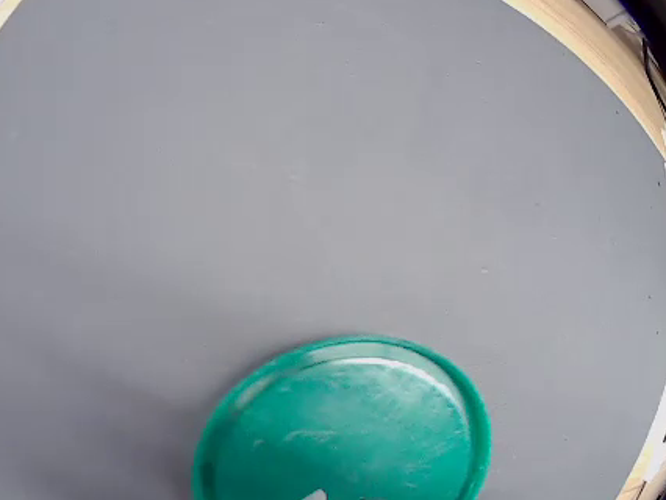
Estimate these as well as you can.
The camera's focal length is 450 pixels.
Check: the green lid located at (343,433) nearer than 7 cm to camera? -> No
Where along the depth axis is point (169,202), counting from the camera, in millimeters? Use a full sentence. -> The camera sees point (169,202) at a depth of 110 mm.
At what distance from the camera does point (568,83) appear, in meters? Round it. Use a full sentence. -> Looking through the camera, point (568,83) is about 0.13 m away.
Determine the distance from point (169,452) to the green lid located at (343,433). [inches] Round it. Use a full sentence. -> The distance of point (169,452) from the green lid located at (343,433) is about 2 in.
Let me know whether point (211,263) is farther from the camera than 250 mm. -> No
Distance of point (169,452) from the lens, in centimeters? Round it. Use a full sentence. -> The range from the camera to point (169,452) is 10 cm.
